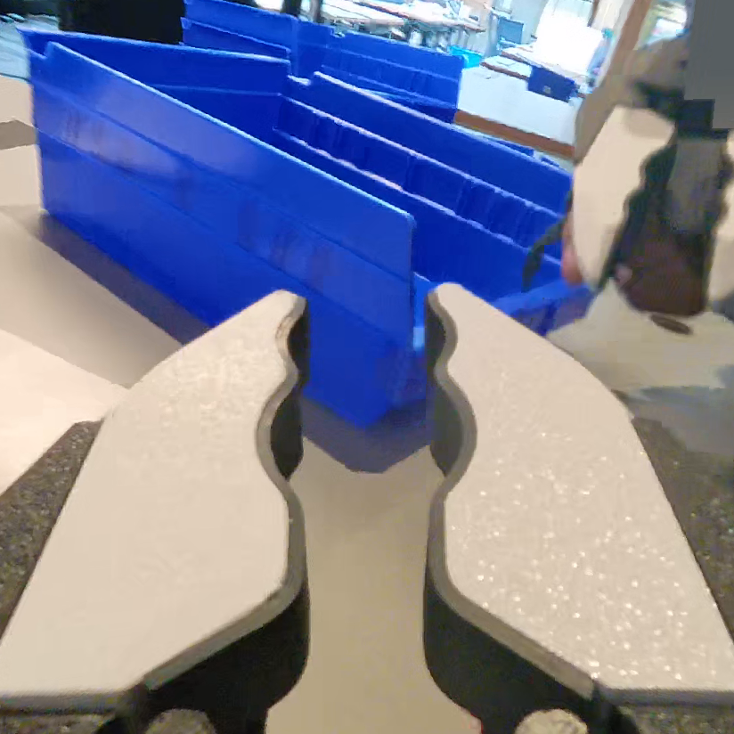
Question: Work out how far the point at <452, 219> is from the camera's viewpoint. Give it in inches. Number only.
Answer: 18.7

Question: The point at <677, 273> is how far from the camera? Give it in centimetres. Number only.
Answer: 32.2

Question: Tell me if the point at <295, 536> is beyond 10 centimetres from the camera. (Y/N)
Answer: N

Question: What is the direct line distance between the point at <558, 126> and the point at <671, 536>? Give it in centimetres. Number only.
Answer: 210.2

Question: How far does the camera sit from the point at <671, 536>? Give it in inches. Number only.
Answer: 3.1

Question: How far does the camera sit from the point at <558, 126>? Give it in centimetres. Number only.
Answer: 199.4

